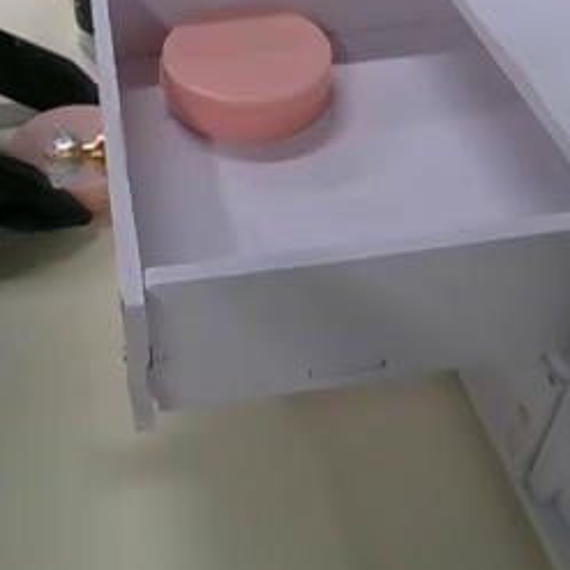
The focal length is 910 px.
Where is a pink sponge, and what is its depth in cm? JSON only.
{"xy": [250, 75], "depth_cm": 27.1}
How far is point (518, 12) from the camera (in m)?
0.25
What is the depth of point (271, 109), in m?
0.26
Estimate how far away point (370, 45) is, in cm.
31.8
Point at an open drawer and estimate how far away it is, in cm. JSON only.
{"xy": [347, 208], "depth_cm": 24.8}
